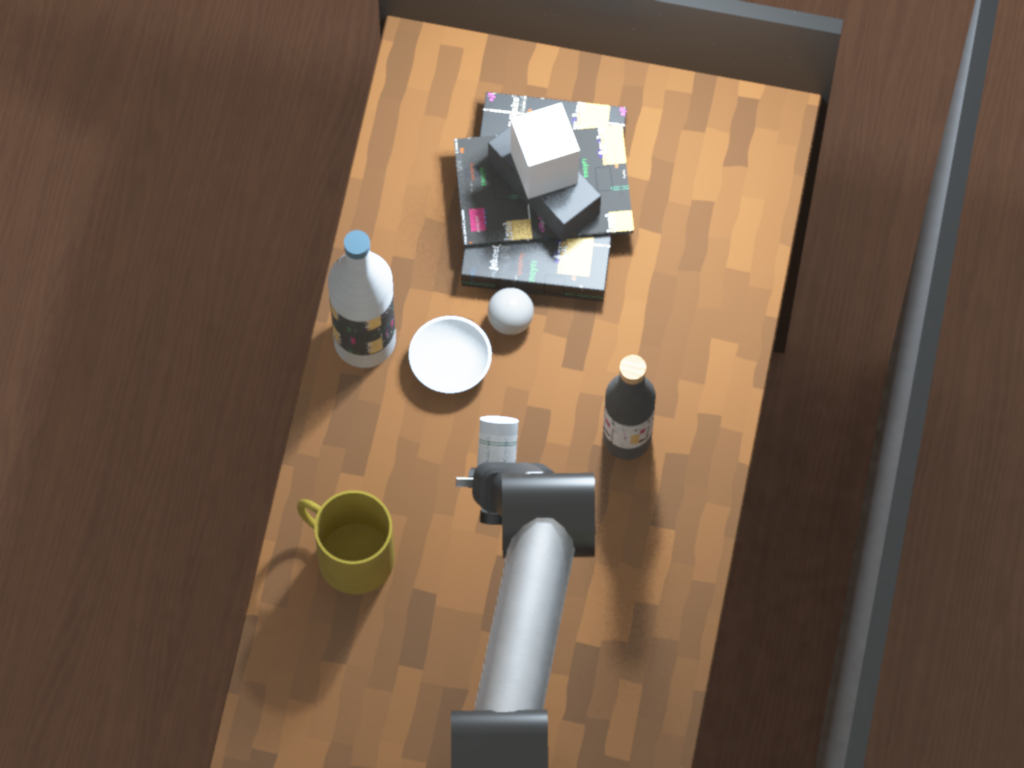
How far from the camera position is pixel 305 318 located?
19.550 ft

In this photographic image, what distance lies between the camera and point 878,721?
5.74 meters

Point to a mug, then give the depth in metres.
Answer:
[352, 540], 4.906 metres

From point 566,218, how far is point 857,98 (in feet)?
4.08

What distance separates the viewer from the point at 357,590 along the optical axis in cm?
487.3

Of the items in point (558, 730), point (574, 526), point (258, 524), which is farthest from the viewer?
point (258, 524)

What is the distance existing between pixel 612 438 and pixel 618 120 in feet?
1.41

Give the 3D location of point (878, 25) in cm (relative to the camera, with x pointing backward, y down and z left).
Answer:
(-613.3, -53.8, -55.0)

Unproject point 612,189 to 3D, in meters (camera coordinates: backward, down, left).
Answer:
(-5.027, -0.239, -0.124)

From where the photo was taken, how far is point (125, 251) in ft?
19.67

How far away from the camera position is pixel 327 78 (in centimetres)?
609.9

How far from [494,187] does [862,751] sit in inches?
40.88

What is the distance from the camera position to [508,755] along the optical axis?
13.764ft

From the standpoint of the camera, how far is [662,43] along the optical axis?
508.1cm

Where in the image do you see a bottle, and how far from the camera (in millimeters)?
[629, 411], 4809 millimeters

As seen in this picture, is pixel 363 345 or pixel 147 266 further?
pixel 147 266

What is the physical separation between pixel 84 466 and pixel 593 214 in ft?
3.86

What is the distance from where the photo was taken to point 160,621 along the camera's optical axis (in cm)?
579.0

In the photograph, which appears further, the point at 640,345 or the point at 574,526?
the point at 640,345
